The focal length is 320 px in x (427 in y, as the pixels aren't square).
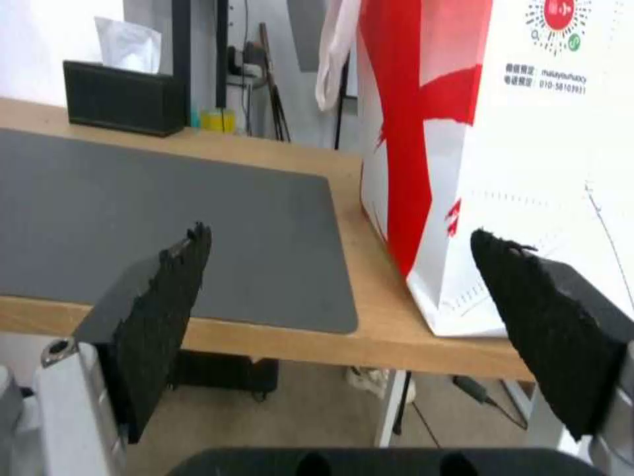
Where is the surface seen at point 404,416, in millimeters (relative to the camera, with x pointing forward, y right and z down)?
(1308, 360, 544)

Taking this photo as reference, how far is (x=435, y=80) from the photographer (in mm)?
244

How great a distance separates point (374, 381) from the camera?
1.391 meters

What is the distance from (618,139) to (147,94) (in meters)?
0.747

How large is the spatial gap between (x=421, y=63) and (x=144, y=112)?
0.638 meters

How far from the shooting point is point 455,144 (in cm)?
23.7

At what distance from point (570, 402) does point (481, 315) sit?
197mm

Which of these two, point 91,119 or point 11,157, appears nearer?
point 11,157

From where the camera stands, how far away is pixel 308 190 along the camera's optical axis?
554 mm

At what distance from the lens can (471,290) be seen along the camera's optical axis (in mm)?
262

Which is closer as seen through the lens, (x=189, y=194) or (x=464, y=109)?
(x=464, y=109)

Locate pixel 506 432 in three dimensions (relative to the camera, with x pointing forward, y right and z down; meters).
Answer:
(1.335, 0.803, 0.611)

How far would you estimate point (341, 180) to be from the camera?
2.094 ft

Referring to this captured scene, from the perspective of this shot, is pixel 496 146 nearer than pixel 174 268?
No

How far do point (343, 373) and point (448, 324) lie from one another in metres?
1.272

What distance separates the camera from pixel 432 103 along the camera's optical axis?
0.820 feet

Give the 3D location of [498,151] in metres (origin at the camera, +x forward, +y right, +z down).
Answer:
(0.232, 0.133, -0.048)

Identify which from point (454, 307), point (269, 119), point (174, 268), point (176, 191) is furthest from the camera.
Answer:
point (269, 119)

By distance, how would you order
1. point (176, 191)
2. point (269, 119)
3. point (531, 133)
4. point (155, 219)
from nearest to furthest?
point (531, 133)
point (155, 219)
point (176, 191)
point (269, 119)

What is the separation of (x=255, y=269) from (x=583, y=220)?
0.288 meters

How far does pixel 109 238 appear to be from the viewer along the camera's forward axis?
0.344 meters

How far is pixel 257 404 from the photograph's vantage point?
1.279 m

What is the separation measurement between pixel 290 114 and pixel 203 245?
9.915 feet
